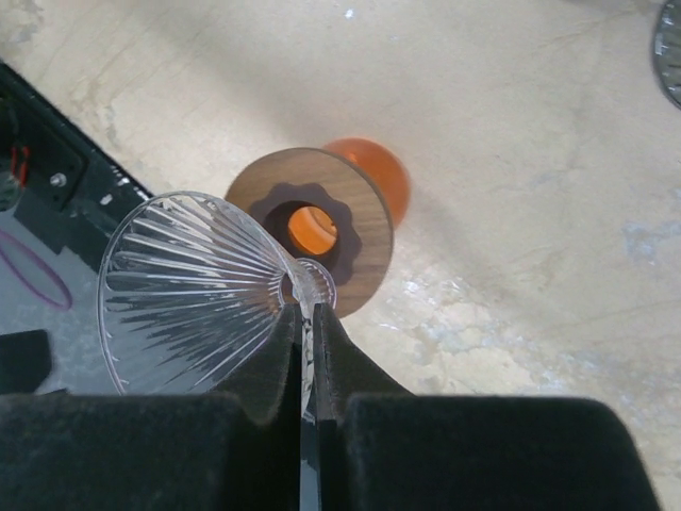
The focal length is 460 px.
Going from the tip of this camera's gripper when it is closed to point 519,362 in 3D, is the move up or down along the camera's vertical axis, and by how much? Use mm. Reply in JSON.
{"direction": "down", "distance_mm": 73}

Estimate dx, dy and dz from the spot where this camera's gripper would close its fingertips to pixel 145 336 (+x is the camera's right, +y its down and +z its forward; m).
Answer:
(-0.070, 0.016, 0.037)

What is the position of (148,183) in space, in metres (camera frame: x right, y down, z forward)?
(-0.183, -0.068, 0.430)

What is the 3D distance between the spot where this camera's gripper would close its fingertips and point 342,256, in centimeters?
10.4

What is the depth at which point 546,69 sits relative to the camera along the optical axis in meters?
0.327

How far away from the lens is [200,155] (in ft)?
1.338

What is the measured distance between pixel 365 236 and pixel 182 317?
4.02 inches

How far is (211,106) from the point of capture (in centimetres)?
39.2

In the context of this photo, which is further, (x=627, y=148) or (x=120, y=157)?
(x=120, y=157)

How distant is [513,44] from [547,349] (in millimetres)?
237

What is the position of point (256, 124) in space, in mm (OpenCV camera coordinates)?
(-71, -110, 387)

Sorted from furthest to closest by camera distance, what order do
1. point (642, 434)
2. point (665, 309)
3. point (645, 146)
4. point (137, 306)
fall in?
point (642, 434) > point (665, 309) > point (645, 146) > point (137, 306)

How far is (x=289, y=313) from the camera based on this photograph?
0.419ft

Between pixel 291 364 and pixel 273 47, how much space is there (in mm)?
333

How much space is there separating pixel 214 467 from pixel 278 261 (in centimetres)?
16.7

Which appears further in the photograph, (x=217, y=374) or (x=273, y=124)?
(x=273, y=124)

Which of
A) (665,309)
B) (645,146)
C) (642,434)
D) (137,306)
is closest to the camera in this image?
(137,306)

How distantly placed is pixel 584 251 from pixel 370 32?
229mm

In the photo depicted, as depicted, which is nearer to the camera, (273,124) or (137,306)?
(137,306)

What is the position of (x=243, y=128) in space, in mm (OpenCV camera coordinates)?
(-83, -108, 391)

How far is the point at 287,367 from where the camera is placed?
0.090 m

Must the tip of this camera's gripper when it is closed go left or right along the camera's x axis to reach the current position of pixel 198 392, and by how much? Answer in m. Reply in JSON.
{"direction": "left", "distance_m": 0.047}

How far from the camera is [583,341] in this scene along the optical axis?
1.241 feet

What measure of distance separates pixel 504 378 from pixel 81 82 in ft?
1.526

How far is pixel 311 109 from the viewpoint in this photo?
0.373 m

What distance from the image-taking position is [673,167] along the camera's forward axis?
32.8 centimetres

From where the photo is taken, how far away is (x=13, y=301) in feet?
1.674
